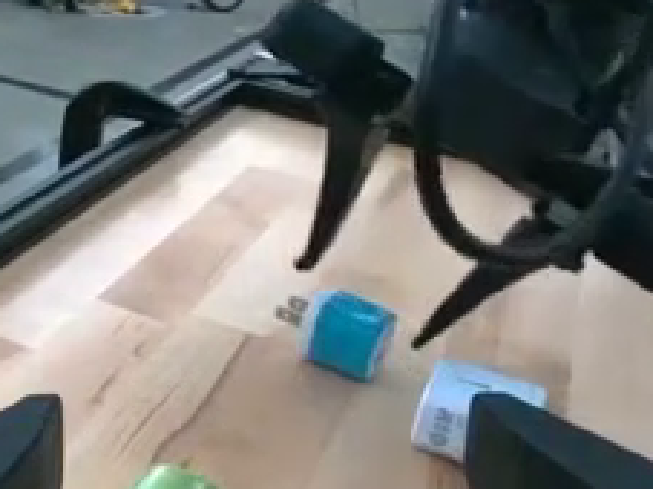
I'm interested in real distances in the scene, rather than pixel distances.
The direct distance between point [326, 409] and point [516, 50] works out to 16.0 cm.
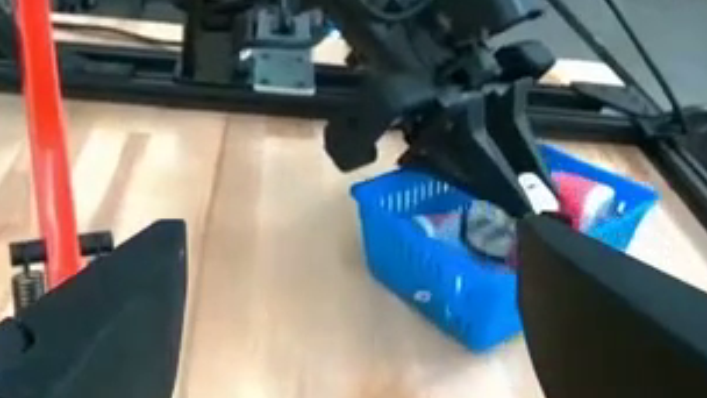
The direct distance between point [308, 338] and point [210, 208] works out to 13.0 cm.
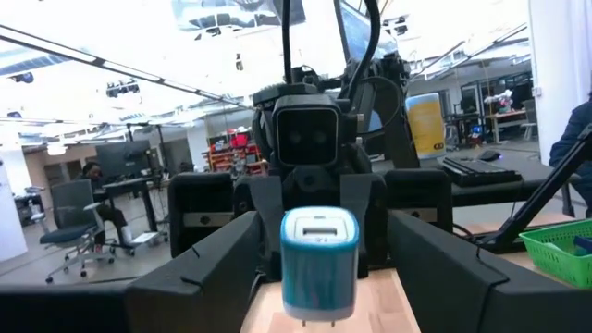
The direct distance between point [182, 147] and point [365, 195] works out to 496.1 cm.
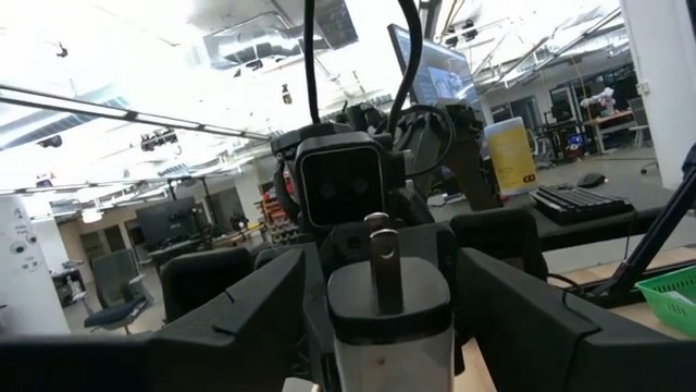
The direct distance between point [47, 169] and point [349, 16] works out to 410.7 cm.
